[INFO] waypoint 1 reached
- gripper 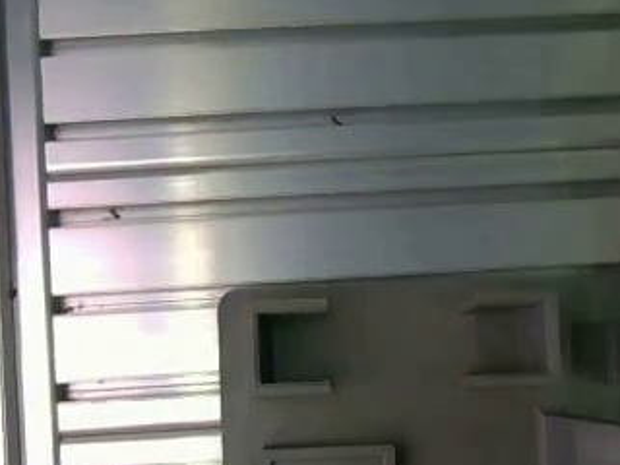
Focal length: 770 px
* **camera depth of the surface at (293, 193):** 35.9 cm
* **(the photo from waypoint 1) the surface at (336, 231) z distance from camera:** 35.5 cm
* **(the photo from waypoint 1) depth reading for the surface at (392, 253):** 35.4 cm
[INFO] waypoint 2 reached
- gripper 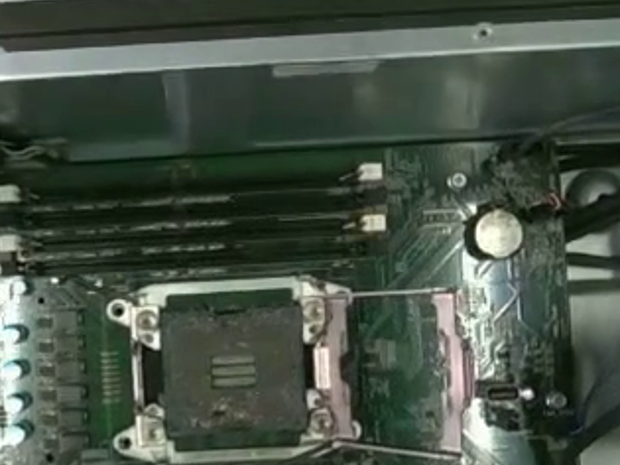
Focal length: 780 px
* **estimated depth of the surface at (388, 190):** 34.3 cm
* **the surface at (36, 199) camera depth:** 31.9 cm
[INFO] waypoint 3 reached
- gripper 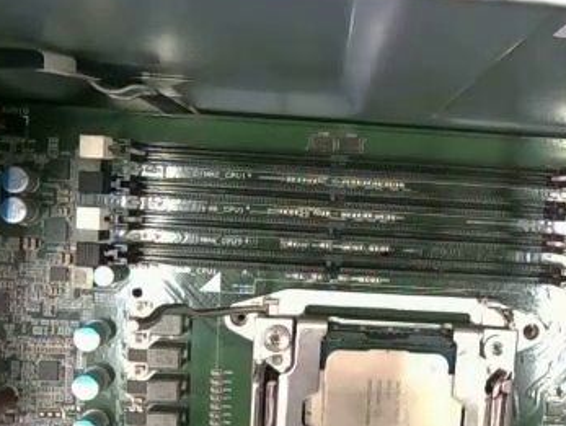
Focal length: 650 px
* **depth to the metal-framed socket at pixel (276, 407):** 20.3 cm
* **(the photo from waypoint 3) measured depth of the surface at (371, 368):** 19.8 cm
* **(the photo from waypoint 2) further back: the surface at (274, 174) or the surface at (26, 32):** The surface at (274, 174)
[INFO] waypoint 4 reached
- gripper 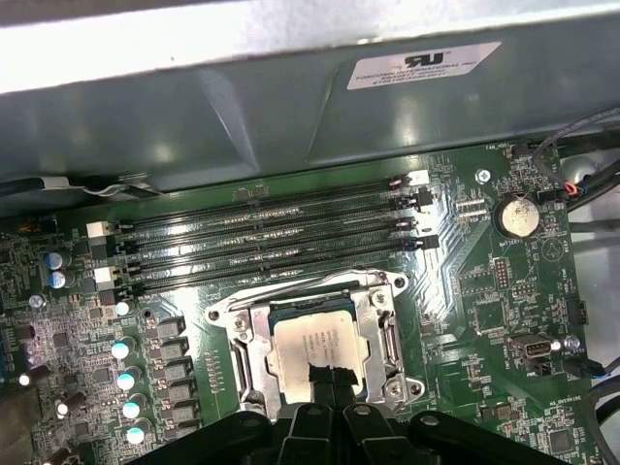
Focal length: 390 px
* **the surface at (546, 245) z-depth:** 20.4 cm
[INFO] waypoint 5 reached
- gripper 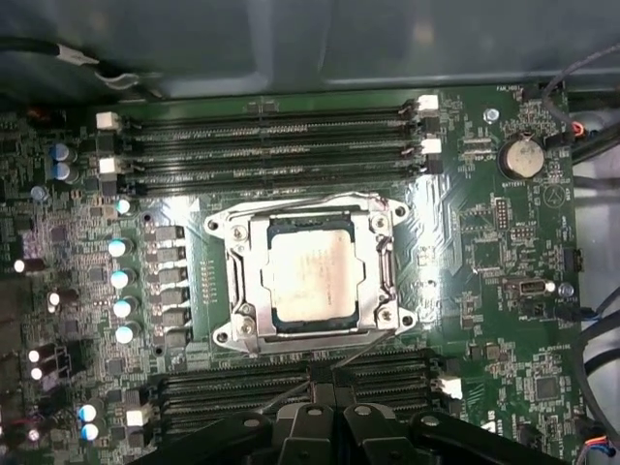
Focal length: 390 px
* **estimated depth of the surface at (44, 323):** 18.8 cm
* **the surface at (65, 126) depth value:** 18.8 cm
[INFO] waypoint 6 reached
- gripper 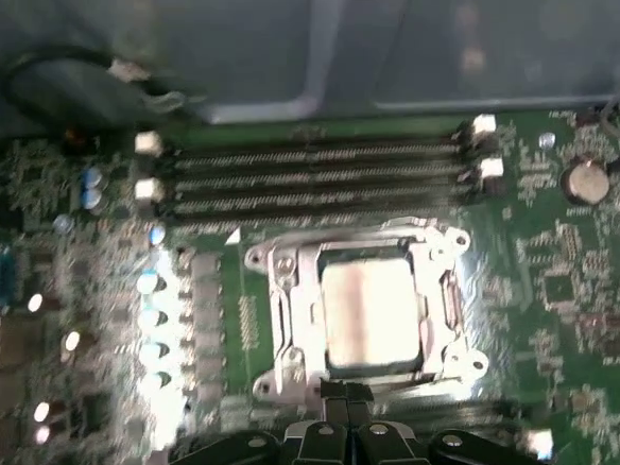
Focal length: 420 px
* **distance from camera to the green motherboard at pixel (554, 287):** 19.5 cm
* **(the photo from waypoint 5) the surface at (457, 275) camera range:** 20.2 cm
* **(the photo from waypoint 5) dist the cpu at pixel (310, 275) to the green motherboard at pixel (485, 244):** 9.5 cm
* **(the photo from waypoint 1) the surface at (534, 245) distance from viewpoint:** 35.6 cm
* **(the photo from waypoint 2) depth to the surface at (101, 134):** 29.4 cm
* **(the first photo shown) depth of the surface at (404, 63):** 37.0 cm
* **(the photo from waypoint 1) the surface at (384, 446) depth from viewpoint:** 32.1 cm
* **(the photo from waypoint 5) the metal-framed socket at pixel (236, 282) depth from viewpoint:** 19.0 cm
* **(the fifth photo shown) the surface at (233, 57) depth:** 16.3 cm
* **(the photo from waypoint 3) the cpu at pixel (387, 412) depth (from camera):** 19.8 cm
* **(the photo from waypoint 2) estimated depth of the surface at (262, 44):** 18.7 cm
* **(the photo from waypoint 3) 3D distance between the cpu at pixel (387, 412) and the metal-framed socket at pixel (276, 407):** 3.5 cm
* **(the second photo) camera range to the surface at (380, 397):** 33.4 cm
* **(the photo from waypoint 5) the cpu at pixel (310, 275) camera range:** 18.8 cm
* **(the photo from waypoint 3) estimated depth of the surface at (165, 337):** 21.0 cm
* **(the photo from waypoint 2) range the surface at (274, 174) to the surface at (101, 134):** 7.7 cm
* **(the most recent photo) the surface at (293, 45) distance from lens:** 15.3 cm
